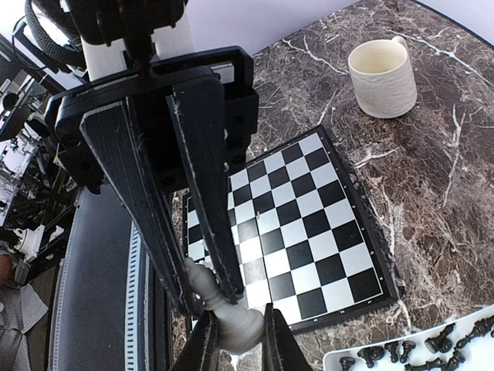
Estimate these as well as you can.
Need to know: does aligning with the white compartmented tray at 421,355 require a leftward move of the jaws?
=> Nope.
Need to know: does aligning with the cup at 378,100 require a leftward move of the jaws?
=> Nope.
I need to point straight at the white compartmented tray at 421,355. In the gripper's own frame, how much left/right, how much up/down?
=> You'd move 18.5 centimetres right and 14.9 centimetres down.
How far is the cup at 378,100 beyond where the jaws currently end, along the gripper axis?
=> 28.5 centimetres.
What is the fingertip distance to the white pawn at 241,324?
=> 0.8 centimetres away.
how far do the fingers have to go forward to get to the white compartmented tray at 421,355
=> Estimated 3.4 centimetres.
